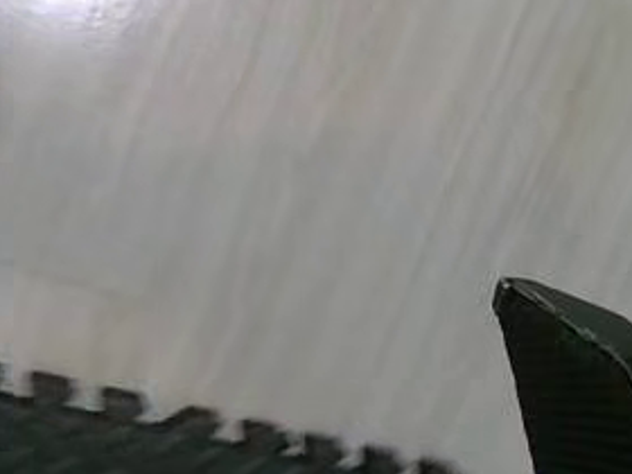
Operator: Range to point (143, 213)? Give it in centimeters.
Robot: 60.8 centimeters
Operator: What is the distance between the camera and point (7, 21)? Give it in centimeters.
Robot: 55.2 centimeters
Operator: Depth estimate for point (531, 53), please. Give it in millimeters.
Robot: 683 millimeters
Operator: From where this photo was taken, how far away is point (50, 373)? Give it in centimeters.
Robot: 60.5 centimeters
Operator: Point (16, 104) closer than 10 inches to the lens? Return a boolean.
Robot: false
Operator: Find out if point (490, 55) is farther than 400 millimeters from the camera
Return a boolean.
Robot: true
